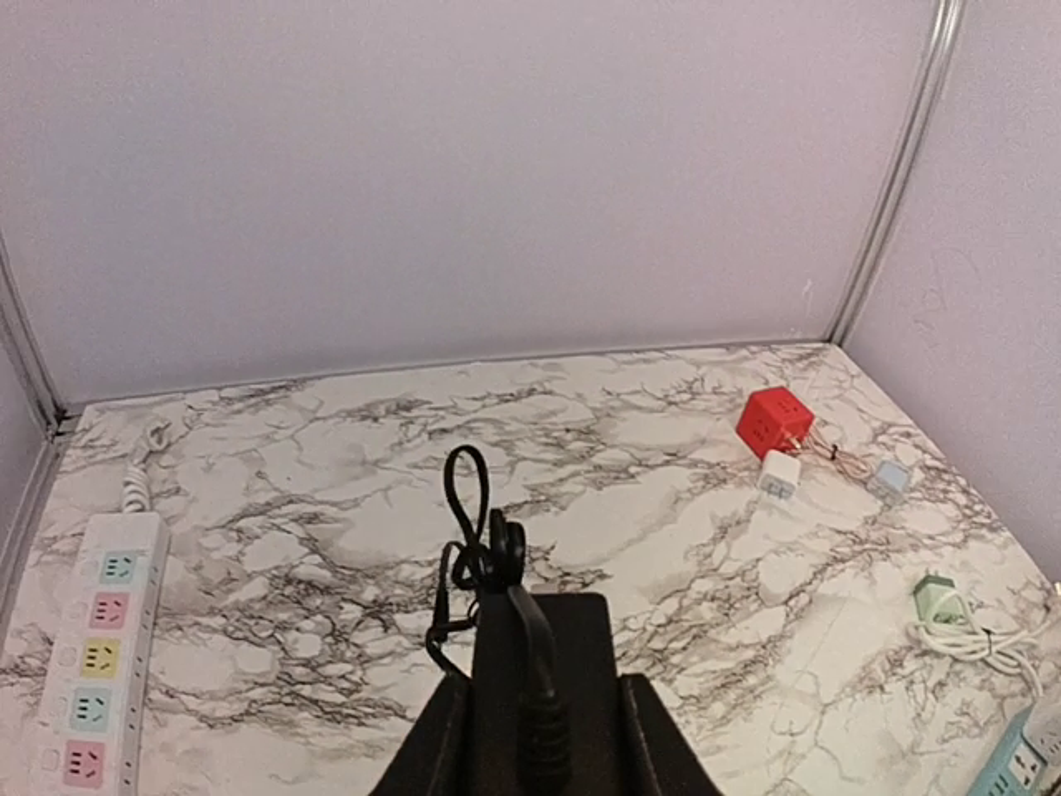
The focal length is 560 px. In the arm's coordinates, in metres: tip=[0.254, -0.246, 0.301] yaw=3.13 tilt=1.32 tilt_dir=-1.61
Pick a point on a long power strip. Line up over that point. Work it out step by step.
Long power strip: at (90, 684)
Spot straight below the gripper: (546, 701)
Error right in the picture: about -0.297 m
Error up in the picture: about 0.052 m
Picture right, in the arm's axes = (cos(yaw), sin(yaw)) = (cos(3.13), sin(3.13)) = (-1.000, 0.012)
Picture up, in the arm's axes = (-sin(yaw), cos(yaw)) = (-0.012, -1.000)
Move = error right * picture right + error up * picture up = -0.297 * (-1.000, 0.012) + 0.052 * (-0.012, -1.000) = (0.296, -0.056) m
New position = tip + move = (0.254, -0.246) + (0.296, -0.056) = (0.550, -0.302) m
Distance to move = sqrt(0.296^2 + (-0.056)^2) = 0.301 m
Lined up before the move (within 0.02 m)? 0.301 >= 0.02, so no
